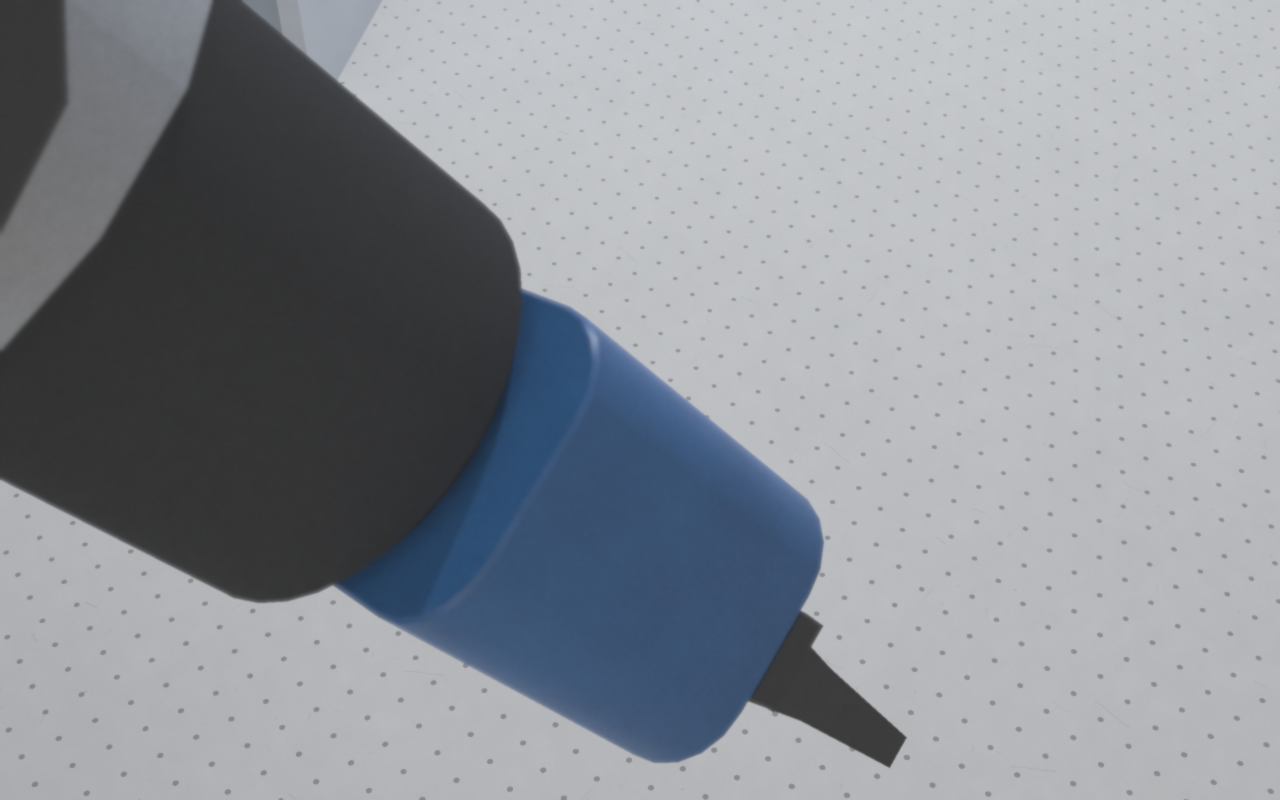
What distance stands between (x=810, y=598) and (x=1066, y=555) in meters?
0.105

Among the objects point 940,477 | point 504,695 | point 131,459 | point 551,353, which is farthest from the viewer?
point 940,477

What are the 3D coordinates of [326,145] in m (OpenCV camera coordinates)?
(-0.037, -0.030, 0.197)

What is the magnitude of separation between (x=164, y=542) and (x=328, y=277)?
43 millimetres

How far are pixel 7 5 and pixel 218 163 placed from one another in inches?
1.86

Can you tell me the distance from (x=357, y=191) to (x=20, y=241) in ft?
0.153

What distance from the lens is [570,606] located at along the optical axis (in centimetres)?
21.8

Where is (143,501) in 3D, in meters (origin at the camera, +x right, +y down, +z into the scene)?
(-0.060, 0.012, 0.200)

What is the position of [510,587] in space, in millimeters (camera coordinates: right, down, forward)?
(-16, 24, 210)

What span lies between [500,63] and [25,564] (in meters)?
0.389

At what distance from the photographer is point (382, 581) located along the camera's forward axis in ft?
0.713

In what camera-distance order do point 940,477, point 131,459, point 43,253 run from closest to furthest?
point 43,253 < point 131,459 < point 940,477

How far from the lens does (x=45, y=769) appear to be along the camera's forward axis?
1.924 ft

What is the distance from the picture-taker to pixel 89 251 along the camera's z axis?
0.572 feet

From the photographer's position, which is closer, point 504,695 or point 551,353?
point 551,353

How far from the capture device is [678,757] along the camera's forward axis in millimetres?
247

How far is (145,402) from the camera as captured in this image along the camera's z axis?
0.187m

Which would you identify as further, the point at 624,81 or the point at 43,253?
the point at 624,81

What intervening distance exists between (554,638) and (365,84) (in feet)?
2.336

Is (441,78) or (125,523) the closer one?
(125,523)

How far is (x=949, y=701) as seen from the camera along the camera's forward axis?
606mm

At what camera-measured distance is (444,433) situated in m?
0.210

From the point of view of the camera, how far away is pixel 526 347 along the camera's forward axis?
222 mm
